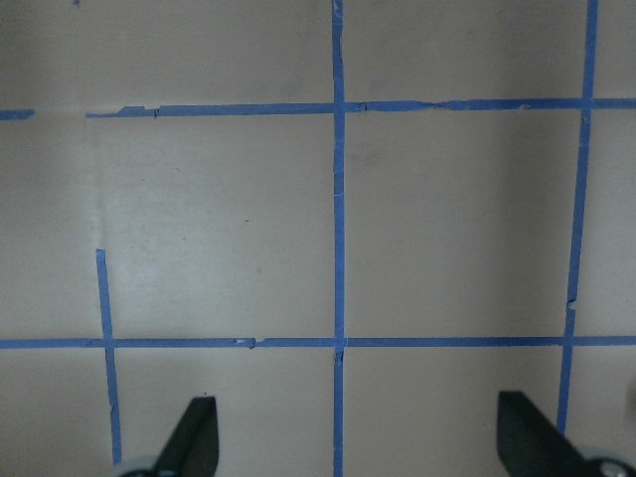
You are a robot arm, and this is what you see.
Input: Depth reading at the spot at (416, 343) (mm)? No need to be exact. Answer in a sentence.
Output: The camera is separated from the spot at (416, 343) by 485 mm.
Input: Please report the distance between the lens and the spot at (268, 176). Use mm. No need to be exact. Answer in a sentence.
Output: The depth of the spot at (268, 176) is 459 mm.
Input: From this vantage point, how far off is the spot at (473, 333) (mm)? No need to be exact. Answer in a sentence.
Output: The distance between the lens and the spot at (473, 333) is 483 mm.
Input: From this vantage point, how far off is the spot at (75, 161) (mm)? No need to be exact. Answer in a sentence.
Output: The spot at (75, 161) appears at a camera distance of 461 mm.
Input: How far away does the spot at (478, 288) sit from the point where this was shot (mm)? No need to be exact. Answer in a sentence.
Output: Relative to the camera, the spot at (478, 288) sits at a depth of 475 mm.
